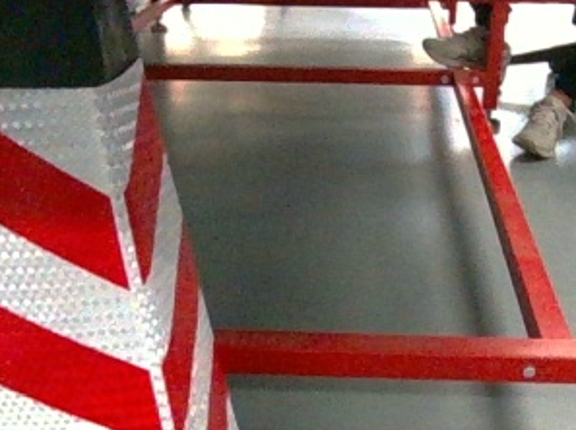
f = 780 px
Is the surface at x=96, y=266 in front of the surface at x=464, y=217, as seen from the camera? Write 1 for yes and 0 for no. 1
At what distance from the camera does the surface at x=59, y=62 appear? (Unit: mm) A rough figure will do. 505
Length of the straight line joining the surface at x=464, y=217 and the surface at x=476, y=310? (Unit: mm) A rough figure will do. 369
